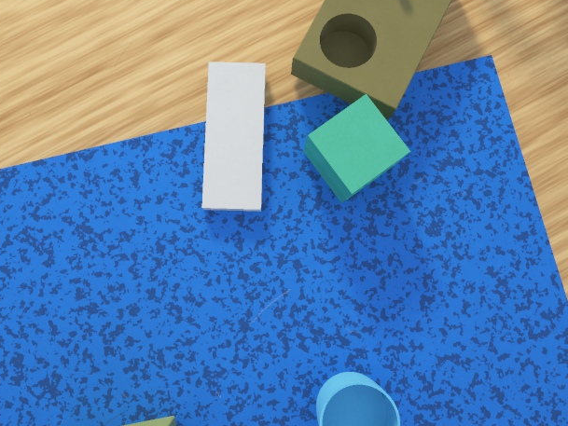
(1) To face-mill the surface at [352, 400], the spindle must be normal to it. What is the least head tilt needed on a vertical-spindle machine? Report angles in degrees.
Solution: About 0 degrees.
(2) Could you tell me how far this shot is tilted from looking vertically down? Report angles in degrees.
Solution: About 7 degrees.
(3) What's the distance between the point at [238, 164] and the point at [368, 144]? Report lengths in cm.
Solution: About 7 centimeters.
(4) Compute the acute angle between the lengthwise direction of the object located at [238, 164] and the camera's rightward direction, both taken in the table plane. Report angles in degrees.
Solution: About 89 degrees.
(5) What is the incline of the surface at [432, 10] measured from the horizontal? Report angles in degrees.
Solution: About 0 degrees.
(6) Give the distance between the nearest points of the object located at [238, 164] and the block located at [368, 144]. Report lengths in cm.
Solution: About 2 centimeters.
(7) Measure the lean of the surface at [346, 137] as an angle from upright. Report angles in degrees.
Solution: About 90 degrees.
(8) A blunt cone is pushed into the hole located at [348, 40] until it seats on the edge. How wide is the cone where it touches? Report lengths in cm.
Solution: About 3 centimeters.
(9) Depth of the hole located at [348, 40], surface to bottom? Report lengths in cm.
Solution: About 2 centimeters.
